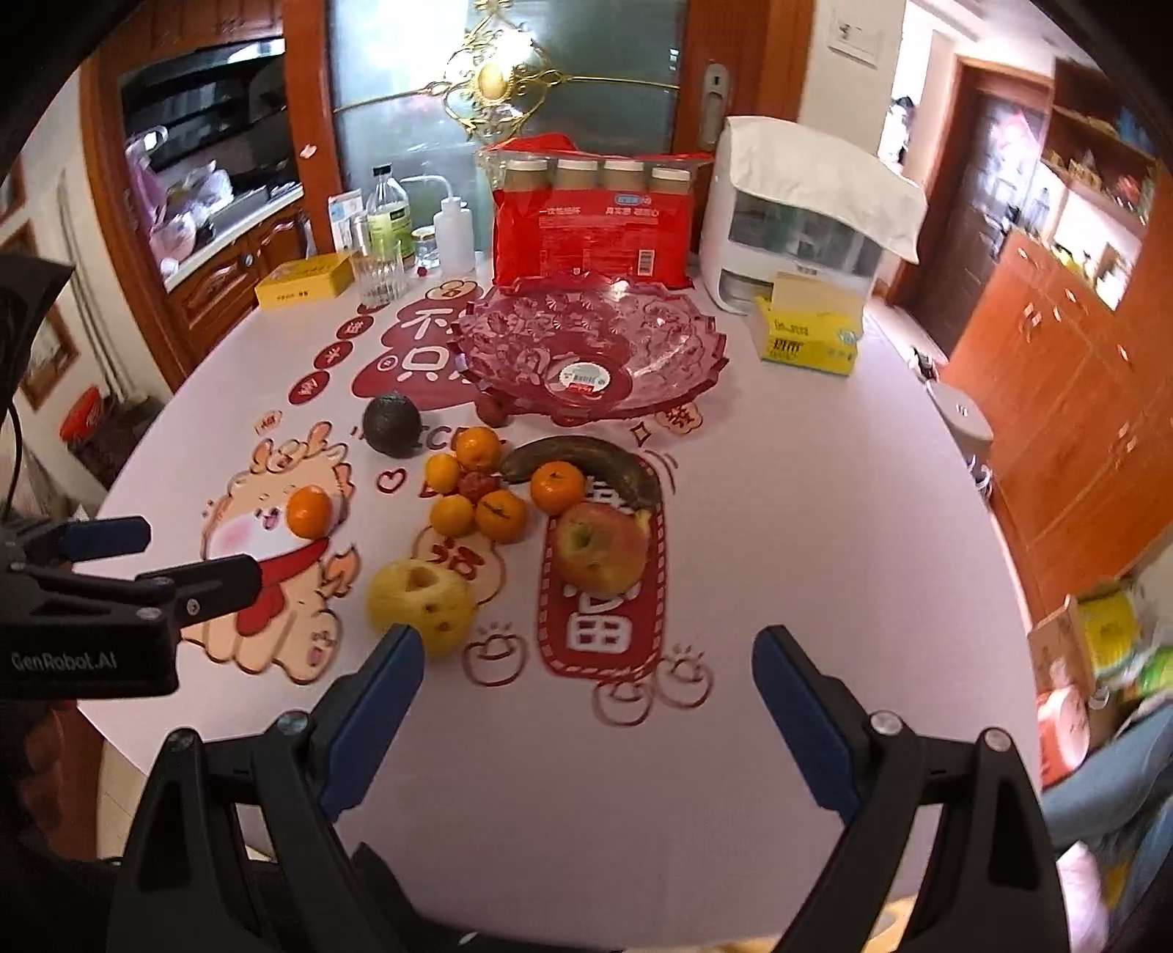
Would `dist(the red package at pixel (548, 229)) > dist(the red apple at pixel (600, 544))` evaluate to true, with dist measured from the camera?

yes

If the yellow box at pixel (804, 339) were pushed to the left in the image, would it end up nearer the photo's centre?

yes

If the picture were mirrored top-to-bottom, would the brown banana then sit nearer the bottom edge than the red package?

no

